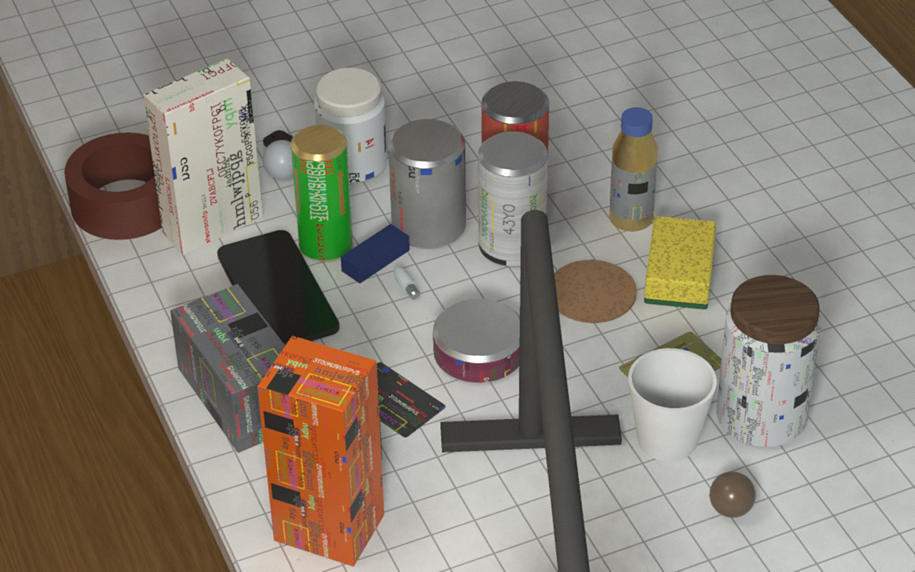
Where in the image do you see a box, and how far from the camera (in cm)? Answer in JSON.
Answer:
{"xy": [226, 360], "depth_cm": 187.9}

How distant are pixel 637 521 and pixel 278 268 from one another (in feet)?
1.501

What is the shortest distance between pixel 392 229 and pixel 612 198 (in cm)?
21.8

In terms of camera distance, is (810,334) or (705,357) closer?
(810,334)

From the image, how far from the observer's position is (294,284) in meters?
2.049

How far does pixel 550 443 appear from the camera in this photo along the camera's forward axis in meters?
1.541

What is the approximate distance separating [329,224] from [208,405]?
0.230m

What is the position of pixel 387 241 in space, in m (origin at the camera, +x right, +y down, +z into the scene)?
(-0.068, -0.043, 2.078)

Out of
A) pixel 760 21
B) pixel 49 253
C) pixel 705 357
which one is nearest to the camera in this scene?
pixel 705 357

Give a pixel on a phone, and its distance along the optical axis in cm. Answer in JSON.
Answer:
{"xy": [279, 285], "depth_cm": 204.9}

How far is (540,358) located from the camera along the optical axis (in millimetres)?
1607

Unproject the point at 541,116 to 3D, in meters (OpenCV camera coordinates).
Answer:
(0.081, -0.164, 2.060)

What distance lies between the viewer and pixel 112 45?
7.716ft

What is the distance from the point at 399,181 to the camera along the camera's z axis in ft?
6.724

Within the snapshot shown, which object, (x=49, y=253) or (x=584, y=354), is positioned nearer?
(x=584, y=354)

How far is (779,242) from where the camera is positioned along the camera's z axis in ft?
6.886

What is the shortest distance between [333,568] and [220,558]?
0.928m

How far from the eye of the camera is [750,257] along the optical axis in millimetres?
2083

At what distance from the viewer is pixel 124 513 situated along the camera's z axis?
2758 millimetres
